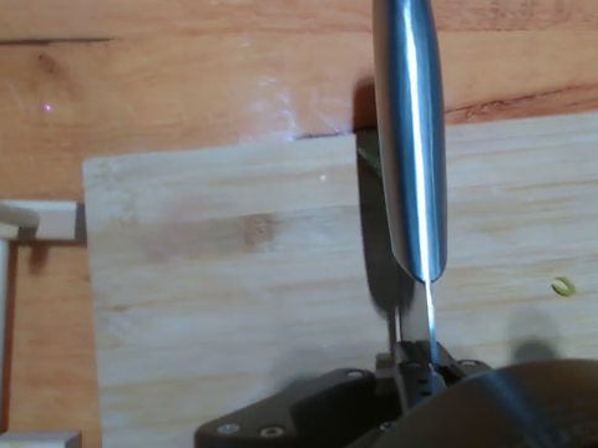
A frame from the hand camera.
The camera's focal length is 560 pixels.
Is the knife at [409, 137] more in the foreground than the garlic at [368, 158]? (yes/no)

yes

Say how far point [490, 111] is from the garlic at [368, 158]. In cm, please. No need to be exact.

Straight line: 8 centimeters.

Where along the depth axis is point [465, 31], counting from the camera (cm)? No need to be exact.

Point [465, 31] sits about 31 centimeters away.

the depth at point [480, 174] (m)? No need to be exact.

I'd estimate 0.28 meters.

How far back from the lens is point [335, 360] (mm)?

Somewhere near 273 millimeters.

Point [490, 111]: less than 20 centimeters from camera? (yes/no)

no

